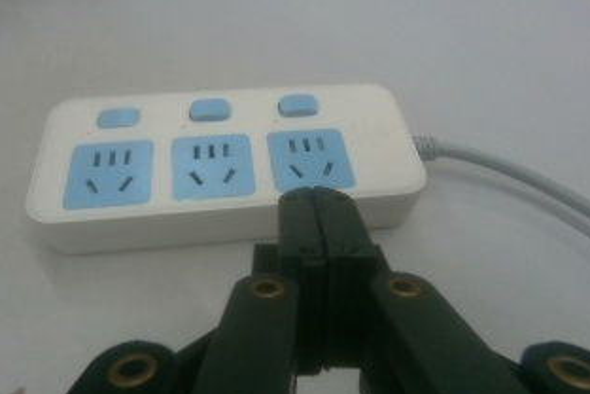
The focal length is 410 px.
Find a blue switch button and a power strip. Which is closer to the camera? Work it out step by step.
Blue switch button: at (299, 103), depth ~ 19.7 cm
Power strip: at (165, 169), depth ~ 17.4 cm
Compare the depths: 17.4 < 19.7
Answer: power strip
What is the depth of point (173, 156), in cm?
17.8
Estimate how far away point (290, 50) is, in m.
0.271
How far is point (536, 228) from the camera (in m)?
0.201
